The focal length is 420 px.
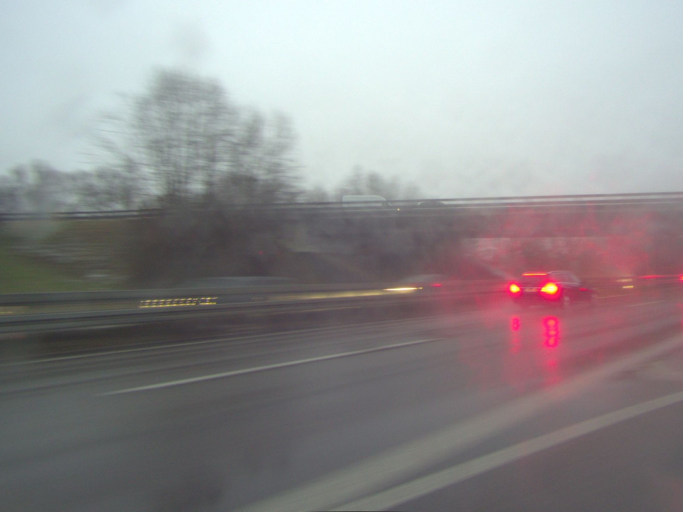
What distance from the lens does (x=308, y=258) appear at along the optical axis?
38.3 meters

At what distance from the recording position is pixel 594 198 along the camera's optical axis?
36.0 metres

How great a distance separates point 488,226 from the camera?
3826 cm

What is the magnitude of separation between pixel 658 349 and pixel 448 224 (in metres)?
32.6

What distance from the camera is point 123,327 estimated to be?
1045 centimetres

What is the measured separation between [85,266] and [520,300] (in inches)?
1261

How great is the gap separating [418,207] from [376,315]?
1048 inches

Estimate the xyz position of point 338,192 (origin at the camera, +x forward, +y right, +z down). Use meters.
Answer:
(46.20, -0.27, -6.71)

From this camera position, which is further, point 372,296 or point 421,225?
point 421,225

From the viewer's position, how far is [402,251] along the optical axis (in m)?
49.3

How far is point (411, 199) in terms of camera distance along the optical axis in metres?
38.5

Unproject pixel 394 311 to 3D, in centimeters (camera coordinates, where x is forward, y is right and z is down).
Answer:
(1443, 183, 184)

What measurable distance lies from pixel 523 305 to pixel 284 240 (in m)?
28.6

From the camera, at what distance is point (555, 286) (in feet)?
47.0

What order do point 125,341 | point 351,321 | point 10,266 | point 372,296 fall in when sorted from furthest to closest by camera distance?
point 10,266 → point 372,296 → point 351,321 → point 125,341

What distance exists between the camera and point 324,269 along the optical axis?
37.2 metres

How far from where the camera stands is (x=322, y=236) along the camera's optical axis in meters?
41.7

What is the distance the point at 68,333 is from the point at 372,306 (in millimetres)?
8530

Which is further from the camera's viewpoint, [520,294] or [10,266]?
[10,266]

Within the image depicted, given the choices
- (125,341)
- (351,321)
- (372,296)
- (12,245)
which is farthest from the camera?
(12,245)

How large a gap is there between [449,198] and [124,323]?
1296 inches

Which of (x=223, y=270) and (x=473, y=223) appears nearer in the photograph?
(x=223, y=270)

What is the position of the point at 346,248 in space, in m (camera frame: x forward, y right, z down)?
(43.75, 0.60, -0.69)
